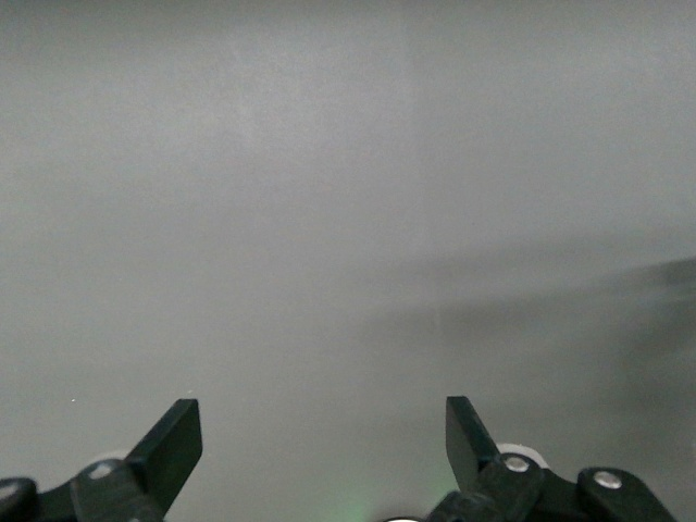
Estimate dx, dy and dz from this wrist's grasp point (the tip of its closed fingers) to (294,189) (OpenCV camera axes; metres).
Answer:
(-0.065, -0.162, 0.391)

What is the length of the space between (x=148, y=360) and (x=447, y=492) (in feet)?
1.641

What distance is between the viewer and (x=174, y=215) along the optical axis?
1.873ft

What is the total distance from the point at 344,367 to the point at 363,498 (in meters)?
0.230

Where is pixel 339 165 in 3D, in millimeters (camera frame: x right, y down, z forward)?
(-15, -129, 546)

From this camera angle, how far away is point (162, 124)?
543mm

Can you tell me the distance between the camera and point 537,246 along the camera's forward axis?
55.8cm

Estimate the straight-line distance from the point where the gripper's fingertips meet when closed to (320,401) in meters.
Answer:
0.484

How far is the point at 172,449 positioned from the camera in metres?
0.127

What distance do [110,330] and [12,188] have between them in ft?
0.761

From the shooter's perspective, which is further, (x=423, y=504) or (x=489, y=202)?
(x=423, y=504)

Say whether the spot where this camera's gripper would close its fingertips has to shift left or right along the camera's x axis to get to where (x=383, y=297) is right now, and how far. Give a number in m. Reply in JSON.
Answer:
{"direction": "right", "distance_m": 0.054}

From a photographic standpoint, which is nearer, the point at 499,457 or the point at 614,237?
the point at 499,457

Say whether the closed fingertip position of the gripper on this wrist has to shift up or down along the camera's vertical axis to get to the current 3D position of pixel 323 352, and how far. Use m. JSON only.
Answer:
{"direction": "down", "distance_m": 0.063}

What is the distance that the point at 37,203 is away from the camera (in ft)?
1.885

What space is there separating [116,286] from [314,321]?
28.7 centimetres

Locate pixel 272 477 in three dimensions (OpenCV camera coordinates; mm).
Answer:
(-125, 335, 661)

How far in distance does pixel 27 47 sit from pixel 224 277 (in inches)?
14.84

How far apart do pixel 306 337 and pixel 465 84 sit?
395 millimetres

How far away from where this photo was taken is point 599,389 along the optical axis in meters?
0.602

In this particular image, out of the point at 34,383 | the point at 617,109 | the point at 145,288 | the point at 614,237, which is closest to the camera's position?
the point at 617,109

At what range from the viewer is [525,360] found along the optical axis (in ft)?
1.956

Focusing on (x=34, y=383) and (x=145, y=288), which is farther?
(x=34, y=383)

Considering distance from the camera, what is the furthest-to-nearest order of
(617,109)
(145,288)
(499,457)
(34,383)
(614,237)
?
1. (34,383)
2. (145,288)
3. (614,237)
4. (617,109)
5. (499,457)

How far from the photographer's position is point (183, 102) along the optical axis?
21.09 inches

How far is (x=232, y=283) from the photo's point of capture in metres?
0.589

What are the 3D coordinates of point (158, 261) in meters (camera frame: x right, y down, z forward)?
(-0.270, -0.006, 0.587)
